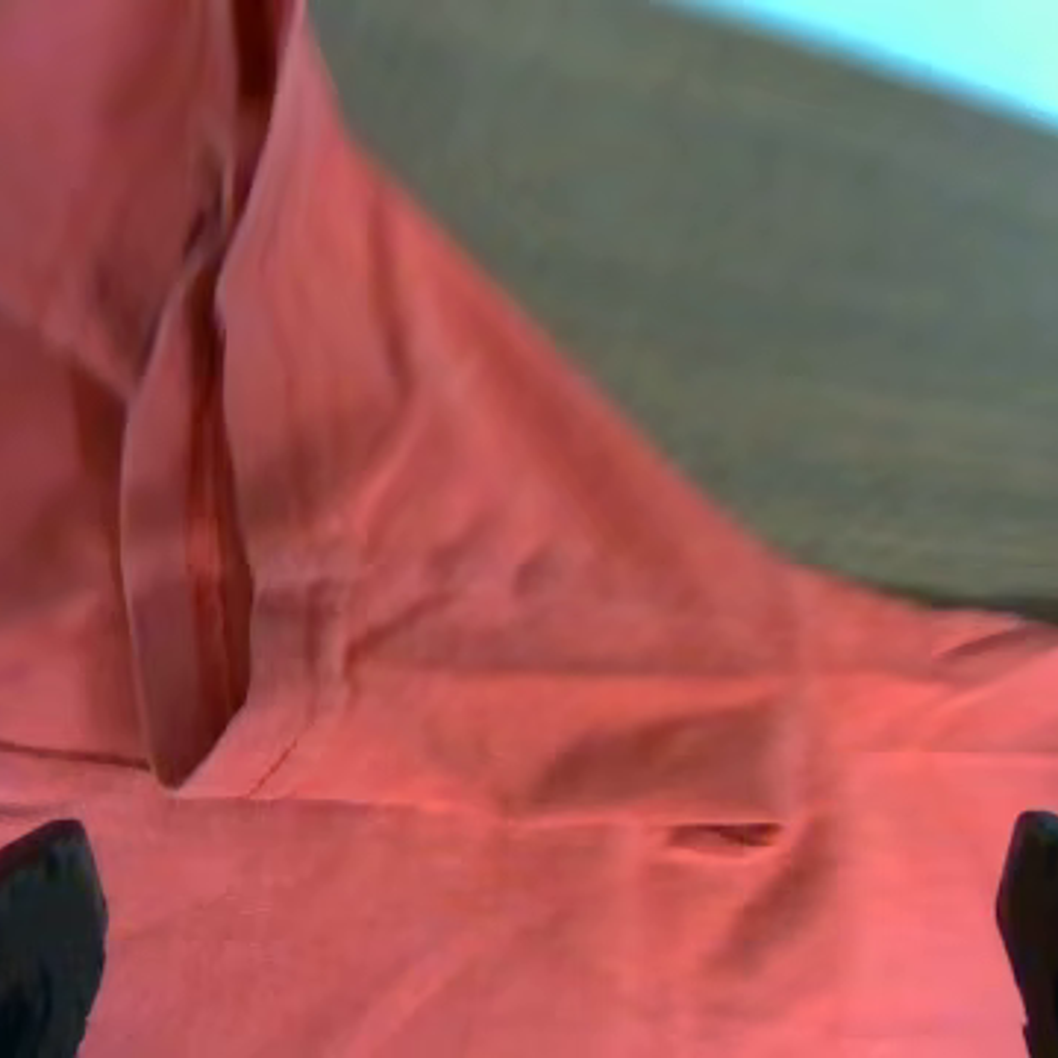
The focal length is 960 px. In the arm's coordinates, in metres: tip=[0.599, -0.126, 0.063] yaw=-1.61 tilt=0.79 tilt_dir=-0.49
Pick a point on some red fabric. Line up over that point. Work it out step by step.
Red fabric: at (154, 530)
Going straight down, the gripper lands at: (383, 825)
Offset right in the image: about -0.039 m
Offset up in the image: about 0.044 m
Image right, in the arm's axes = (cos(yaw), sin(yaw)) = (cos(-1.61), sin(-1.61)) = (-0.039, -0.999)
Image up, in the arm's axes = (-sin(yaw), cos(yaw)) = (0.999, -0.039)
Move = offset right * image right + offset up * image up = -0.039 * (-0.039, -0.999) + 0.044 * (0.999, -0.039) = (0.045, 0.037) m
Target = tip + move = (0.599, -0.126) + (0.045, 0.037) = (0.644, -0.089) m
Distance to move = sqrt(0.045^2 + 0.037^2) = 0.058 m
Lined up before the move (within 0.02 m)? 0.058 >= 0.02, so no
